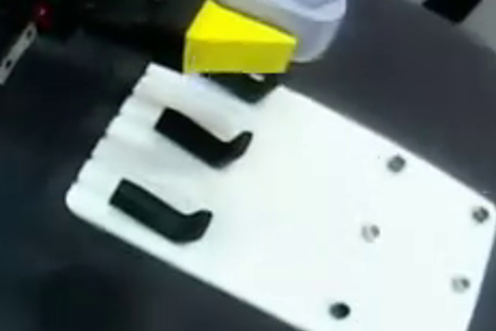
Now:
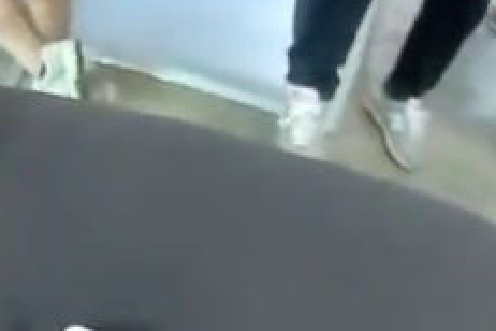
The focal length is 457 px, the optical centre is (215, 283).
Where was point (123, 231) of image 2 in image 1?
out of view
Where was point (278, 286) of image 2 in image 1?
[350, 50]
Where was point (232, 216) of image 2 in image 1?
hidden
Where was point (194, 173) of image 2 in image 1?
out of view
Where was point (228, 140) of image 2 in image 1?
out of view
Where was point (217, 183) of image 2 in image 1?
out of view
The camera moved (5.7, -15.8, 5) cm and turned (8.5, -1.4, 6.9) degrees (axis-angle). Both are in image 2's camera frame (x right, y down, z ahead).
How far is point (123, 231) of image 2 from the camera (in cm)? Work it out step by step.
In image 1: out of view, so can't triangulate
Depth by eye ≈ 31.9 cm
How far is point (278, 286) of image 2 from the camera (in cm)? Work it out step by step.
In image 1: (350, 50)
Lens distortion: too large to triangulate
Depth by eye ≈ 30.5 cm
